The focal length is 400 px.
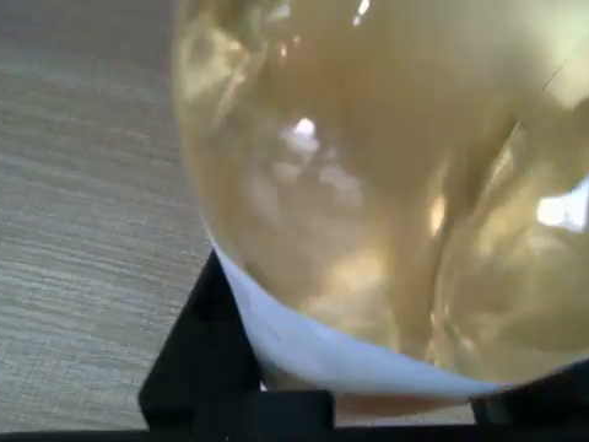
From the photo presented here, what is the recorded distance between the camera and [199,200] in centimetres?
18.5

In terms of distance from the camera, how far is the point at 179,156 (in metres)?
0.19

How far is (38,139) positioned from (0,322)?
87mm

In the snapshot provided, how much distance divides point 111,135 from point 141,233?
0.06 m

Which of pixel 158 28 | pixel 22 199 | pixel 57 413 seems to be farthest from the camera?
pixel 158 28

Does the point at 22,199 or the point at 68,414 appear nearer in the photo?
the point at 68,414

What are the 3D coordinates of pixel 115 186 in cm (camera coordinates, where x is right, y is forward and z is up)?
(-8.0, 18.4, 1.6)

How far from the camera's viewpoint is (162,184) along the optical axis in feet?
0.61

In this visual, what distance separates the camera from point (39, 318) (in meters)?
0.15

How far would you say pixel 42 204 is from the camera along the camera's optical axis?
0.17 meters

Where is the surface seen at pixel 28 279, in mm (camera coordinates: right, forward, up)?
(-102, 159, -22)

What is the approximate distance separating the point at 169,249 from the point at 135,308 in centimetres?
2.7

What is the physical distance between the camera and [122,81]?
0.22 metres

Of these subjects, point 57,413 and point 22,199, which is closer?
point 57,413

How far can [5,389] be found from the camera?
13.9 cm

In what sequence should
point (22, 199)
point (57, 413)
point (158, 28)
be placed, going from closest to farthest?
point (57, 413) < point (22, 199) < point (158, 28)

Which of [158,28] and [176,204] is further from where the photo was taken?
[158,28]

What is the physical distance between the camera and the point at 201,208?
0.19m

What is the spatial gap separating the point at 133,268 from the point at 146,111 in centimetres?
8.7

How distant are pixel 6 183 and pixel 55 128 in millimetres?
35

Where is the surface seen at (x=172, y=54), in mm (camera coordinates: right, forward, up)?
(-68, 229, 94)

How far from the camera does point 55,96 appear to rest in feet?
0.68

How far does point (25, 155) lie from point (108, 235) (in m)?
0.06
